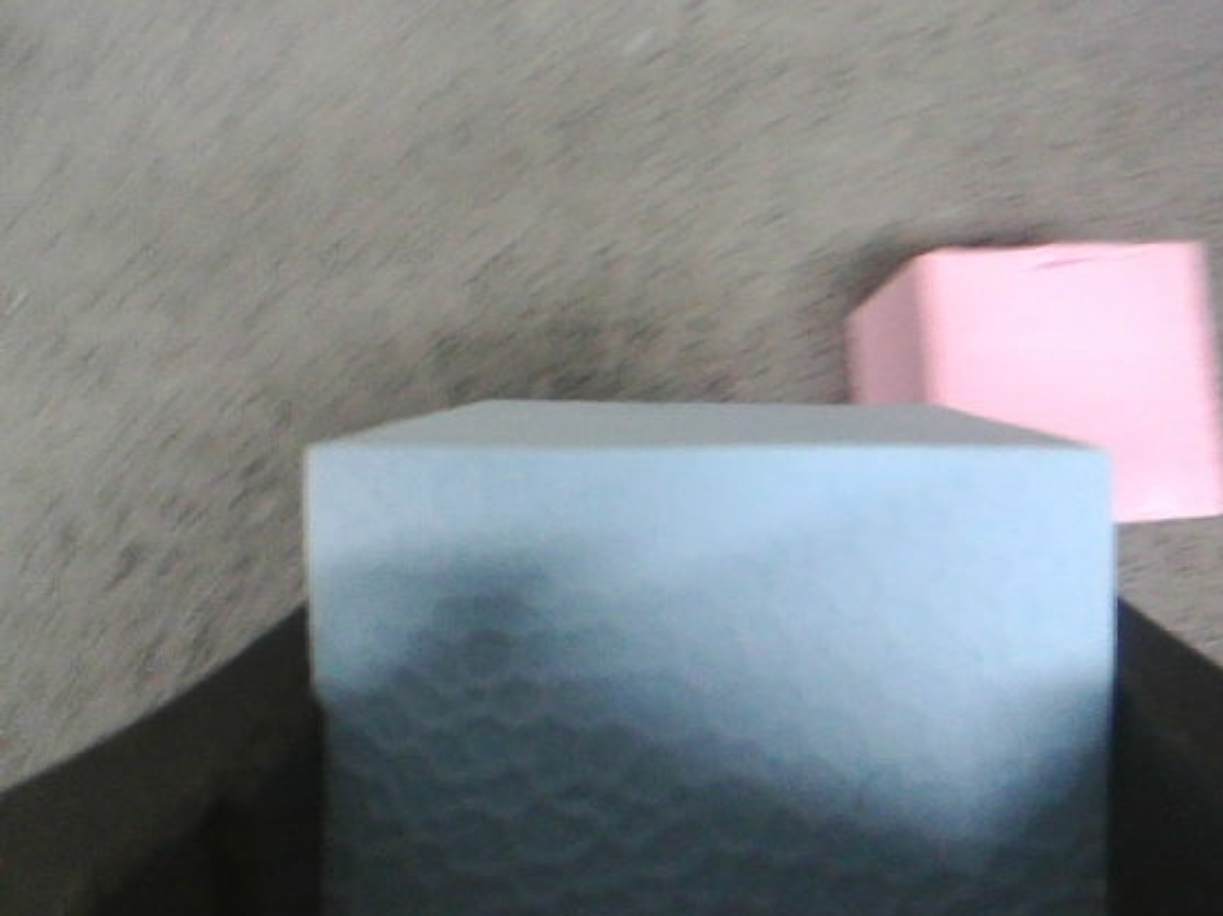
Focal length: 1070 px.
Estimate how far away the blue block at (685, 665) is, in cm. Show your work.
Physical span ≈ 6.0 cm
Endpoints: (315, 665), (1112, 665)
Span in pixels = 1112 - 315 = 797 px
Distance = focal length * physical span / span in pixels = 1070 * 6.0 / 797 = 8.1 cm
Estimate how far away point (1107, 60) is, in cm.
31.8
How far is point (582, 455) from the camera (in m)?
0.080
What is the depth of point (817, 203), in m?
0.300
